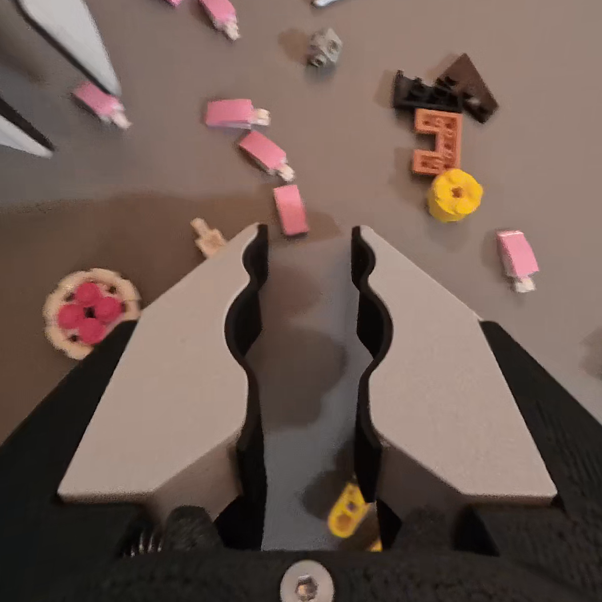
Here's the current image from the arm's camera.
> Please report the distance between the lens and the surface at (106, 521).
Somewhere near 0.064 metres.
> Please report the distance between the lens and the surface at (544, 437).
Somewhere near 0.072 metres.
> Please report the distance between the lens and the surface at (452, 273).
Somewhere near 0.159 metres.
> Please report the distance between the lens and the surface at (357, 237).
Somewhere near 0.125 metres.
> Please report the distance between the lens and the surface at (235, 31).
Somewhere near 0.163 metres.
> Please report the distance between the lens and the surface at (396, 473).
Somewhere near 0.072 metres.
